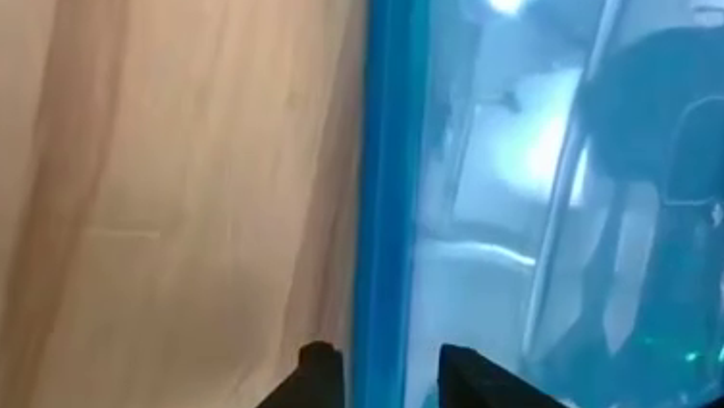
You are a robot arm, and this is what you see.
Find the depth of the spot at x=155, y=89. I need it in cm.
10.8
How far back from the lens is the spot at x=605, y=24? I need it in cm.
19.5
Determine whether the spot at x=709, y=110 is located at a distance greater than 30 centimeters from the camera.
Nope.
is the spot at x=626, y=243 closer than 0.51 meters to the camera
Yep.
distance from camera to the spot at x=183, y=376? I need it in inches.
4.5
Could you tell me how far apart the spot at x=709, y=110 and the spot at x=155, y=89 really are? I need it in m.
0.201
